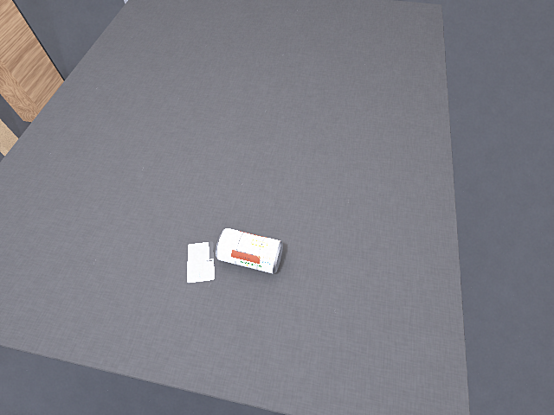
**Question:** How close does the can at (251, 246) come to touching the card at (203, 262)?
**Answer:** Roughly 1.7cm

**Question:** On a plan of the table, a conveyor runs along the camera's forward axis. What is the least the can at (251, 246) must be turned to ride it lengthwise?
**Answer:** Roughly 73 degrees

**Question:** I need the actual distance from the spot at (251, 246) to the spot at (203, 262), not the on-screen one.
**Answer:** Roughly 12.2cm

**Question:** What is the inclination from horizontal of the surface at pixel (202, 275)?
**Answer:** Roughly 0 degrees

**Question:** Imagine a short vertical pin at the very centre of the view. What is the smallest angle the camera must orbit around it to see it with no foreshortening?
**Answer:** Roughly 58 degrees

